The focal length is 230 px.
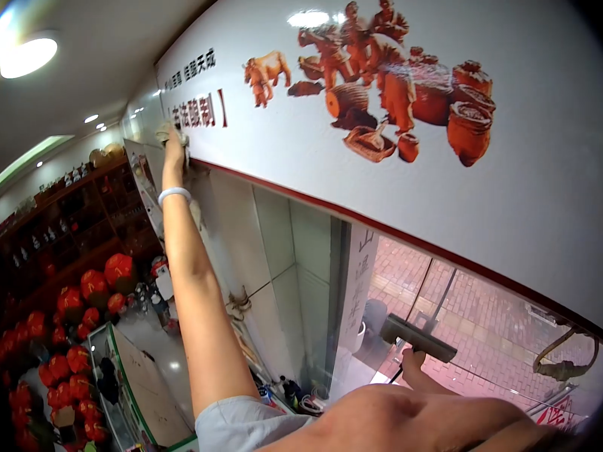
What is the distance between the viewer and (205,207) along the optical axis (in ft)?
1.971

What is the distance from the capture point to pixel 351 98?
14.3cm

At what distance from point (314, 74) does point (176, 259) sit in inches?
10.74

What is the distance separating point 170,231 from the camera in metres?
0.301

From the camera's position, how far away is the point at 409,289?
301.6cm

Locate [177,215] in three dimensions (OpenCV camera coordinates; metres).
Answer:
(-0.186, -0.015, 0.313)

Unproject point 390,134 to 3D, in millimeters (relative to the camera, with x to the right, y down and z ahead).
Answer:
(59, -60, 136)

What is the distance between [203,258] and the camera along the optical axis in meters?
0.302

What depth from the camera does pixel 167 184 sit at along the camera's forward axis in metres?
0.355

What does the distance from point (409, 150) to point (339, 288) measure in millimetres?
817

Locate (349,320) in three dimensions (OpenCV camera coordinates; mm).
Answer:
(253, 492, 1124)

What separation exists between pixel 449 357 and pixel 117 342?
91.78 inches

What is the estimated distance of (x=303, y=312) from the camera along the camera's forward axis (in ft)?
3.846

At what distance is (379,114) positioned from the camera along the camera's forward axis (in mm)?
135

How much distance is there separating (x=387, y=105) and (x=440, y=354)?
57.4 cm

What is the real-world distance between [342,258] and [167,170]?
0.619 metres

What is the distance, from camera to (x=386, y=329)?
0.533 metres
